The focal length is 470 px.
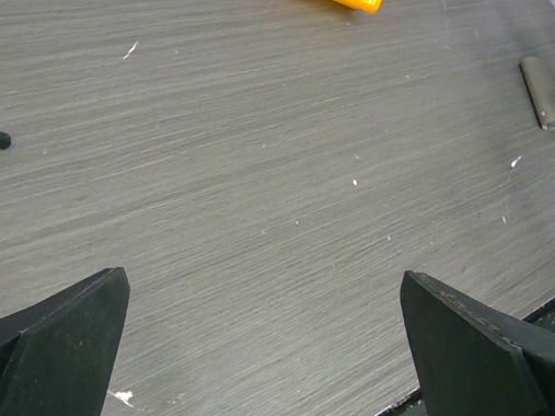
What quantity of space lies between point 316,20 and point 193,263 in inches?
12.58

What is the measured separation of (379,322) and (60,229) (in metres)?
0.270

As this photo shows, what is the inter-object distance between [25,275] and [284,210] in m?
0.209

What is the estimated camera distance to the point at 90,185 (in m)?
0.364

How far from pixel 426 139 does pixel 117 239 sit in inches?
13.51

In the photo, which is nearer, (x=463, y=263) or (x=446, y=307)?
(x=446, y=307)

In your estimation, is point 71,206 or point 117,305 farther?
point 71,206

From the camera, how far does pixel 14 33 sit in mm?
391

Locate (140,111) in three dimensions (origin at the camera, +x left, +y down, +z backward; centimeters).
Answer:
(11.7, -8.3, -40.5)

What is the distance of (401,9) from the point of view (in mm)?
597

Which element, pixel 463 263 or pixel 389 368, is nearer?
pixel 389 368

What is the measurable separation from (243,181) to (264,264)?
0.251 feet

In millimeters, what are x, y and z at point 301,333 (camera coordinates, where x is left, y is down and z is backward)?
(-19, 101, -381)

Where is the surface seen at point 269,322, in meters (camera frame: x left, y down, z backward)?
(0.006, 0.091, -0.375)

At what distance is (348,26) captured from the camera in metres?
0.547

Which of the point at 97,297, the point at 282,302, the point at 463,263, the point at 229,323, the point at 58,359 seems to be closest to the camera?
the point at 58,359

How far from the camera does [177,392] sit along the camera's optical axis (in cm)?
33.0

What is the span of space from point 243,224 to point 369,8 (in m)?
0.298

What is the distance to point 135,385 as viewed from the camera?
0.321 m

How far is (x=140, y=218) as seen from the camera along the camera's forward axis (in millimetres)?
368

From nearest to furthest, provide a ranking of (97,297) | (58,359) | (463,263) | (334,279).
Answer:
(58,359) < (97,297) < (334,279) < (463,263)

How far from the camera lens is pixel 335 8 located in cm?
55.1

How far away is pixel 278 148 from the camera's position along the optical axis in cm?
44.4
